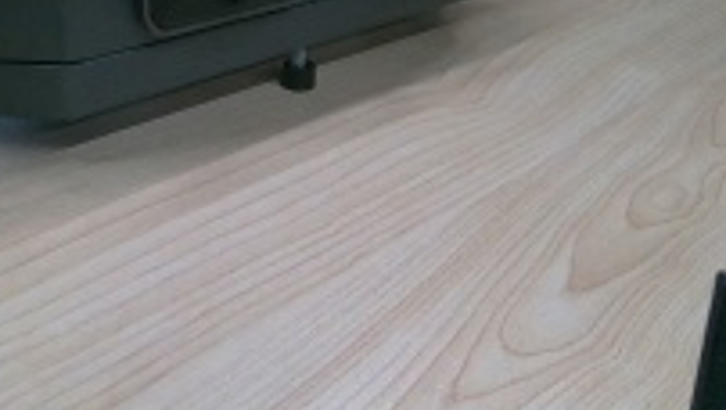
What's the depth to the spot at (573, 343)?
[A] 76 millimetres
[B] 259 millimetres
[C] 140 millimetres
[B] 259 millimetres
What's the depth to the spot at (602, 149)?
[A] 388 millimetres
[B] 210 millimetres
[A] 388 millimetres
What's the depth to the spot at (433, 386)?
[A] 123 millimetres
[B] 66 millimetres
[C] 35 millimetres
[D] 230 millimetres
[D] 230 millimetres
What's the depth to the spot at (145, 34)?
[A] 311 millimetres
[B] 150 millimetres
[A] 311 millimetres
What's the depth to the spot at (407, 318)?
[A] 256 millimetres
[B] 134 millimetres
[A] 256 millimetres
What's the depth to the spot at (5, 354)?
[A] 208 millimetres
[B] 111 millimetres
[A] 208 millimetres
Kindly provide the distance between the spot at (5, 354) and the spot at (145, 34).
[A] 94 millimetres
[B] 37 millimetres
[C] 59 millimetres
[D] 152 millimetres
[D] 152 millimetres
